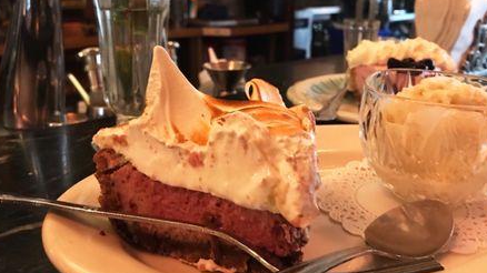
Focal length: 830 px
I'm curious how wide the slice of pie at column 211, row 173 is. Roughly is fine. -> About 7 cm.
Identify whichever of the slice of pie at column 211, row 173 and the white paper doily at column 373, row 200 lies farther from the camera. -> The white paper doily.
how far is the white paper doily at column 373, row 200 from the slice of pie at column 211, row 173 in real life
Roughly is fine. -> About 9 cm.
